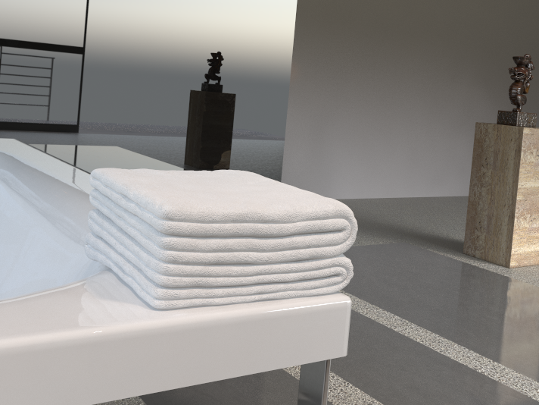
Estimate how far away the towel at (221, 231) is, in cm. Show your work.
Endpoints: (87, 236), (354, 241)
True span ≈ 40.3 cm
Apparent span = sqrt((354 - 87)^2 + (241 - 236)^2) = 267 px
Focal length ≈ 670 px
Depth = focal length * true span / apparent span = 670 * 40.3 / 267 = 101.1 cm
